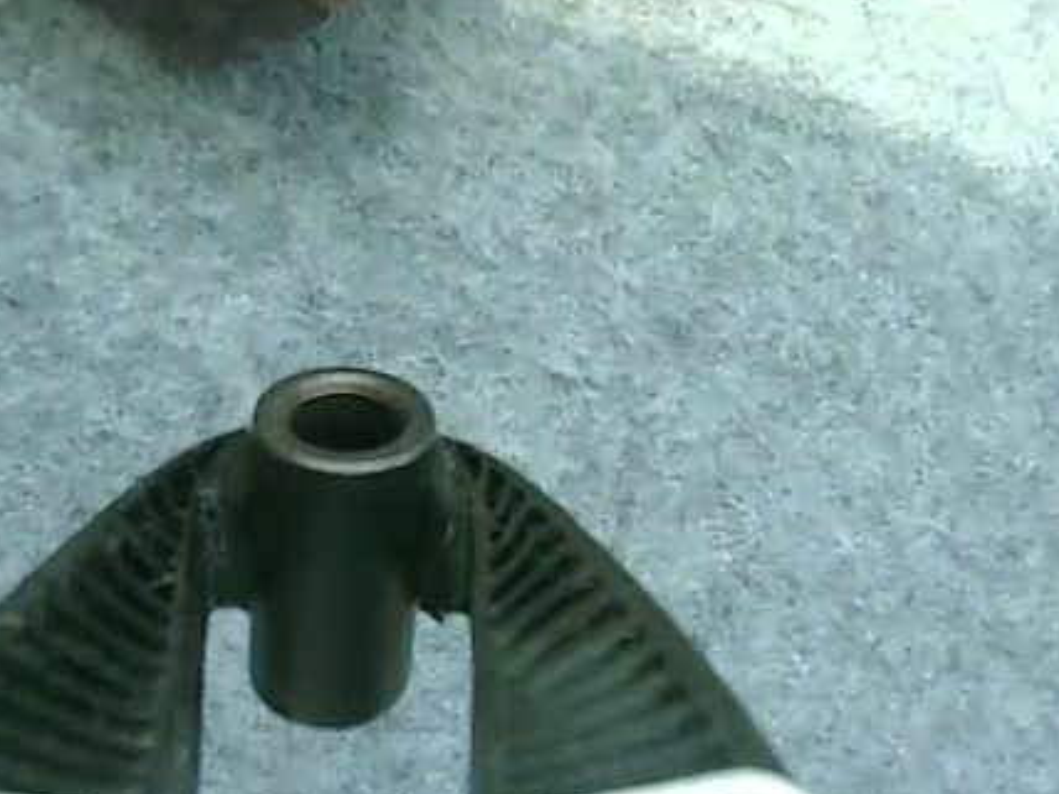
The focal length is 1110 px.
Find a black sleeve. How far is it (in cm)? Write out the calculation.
Pixel: (332, 555)
Endpoints: (216, 547), (466, 547)
Size in pixels = 466 - 216 = 250 px
Actual size: about 2.4 cm
Depth = focal length * actual size / size in pixels = 1110 * 2.4 / 250 = 10.7 cm
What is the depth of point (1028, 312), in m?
0.212
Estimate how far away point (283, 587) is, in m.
0.110
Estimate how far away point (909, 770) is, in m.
0.206
